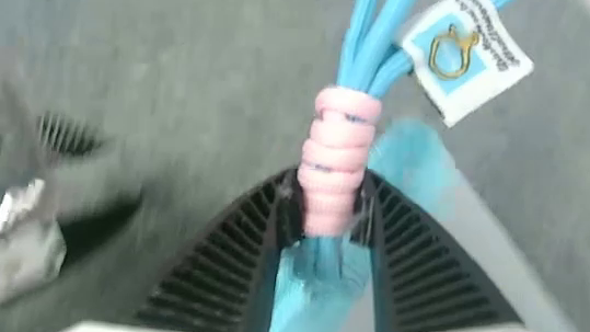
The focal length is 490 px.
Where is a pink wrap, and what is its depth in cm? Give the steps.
Pixel: (334, 153)
Opposite edges: (312, 235), (352, 89)
Span in the image = sqrt((352 - 312)**2 + (235 - 89)**2) = 151 px
Real span ~ 3.8 cm
Distance from the camera = focal length * real span / span in the image = 490 * 3.8 / 151 = 12.3 cm
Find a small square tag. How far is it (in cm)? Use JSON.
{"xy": [464, 55], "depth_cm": 12.4}
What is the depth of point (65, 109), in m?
0.290
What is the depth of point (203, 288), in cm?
8.6
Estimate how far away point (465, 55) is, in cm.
12.4
